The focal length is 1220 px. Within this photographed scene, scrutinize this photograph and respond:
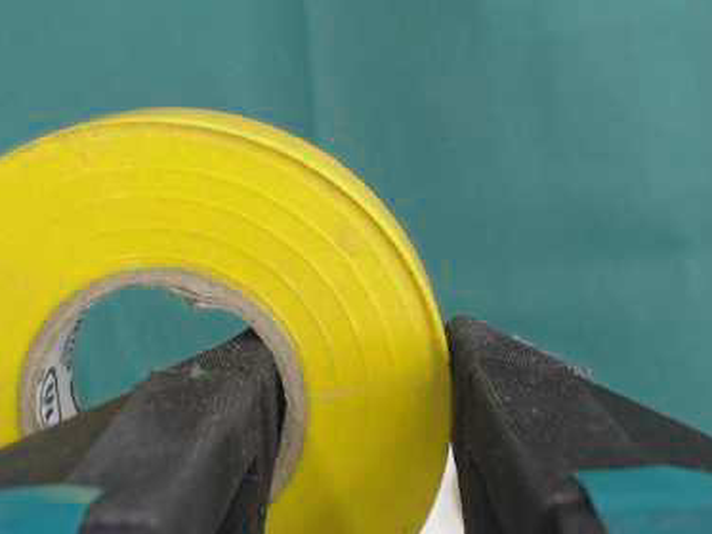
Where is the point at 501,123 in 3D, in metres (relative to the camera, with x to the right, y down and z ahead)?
(0.045, -0.045, 0.380)

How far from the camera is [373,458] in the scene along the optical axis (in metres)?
0.152

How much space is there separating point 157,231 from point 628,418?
0.195 feet

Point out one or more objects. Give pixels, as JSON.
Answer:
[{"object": "yellow tape", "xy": [167, 351]}]

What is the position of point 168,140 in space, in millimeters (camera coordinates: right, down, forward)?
(-22, -15, 143)

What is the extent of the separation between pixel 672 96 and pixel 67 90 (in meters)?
0.188

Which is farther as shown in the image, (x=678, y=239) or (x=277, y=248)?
(x=678, y=239)

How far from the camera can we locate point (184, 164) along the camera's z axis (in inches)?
5.64

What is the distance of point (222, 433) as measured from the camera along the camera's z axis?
11.7cm

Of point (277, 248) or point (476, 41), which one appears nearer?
point (277, 248)

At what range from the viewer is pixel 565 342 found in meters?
0.379

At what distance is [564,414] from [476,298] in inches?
10.28

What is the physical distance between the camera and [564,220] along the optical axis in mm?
380

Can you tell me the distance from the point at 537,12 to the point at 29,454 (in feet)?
0.987

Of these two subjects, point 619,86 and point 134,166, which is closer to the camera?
point 134,166

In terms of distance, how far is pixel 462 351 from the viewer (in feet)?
0.479

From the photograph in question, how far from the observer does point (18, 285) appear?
0.146 metres

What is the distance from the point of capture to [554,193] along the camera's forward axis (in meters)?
0.380
